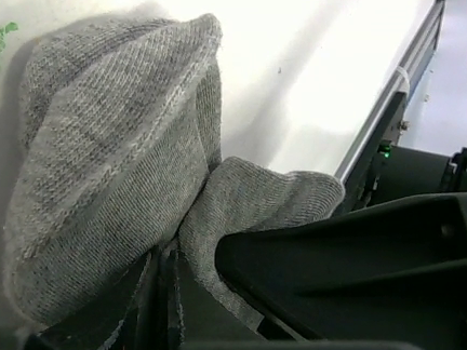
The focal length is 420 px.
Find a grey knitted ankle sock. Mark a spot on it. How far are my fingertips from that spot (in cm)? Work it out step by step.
Where the fingertips would meet: at (162, 257), depth ≈ 14.9 cm
Grey knitted ankle sock: at (121, 95), depth ≈ 10.0 cm
Ahead = object depth − fingertip depth = 10.0 − 14.9 = -4.9 cm
Right of the fingertips ≈ -0.8 cm
Down from the fingertips ≈ -4.4 cm
Total distance = √(ahead² + right² + down²) = √((-4.9)² + (-0.8)² + (-4.4)²) = 6.6 cm
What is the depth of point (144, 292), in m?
0.109
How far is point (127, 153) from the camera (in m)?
0.100
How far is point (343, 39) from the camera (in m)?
0.262
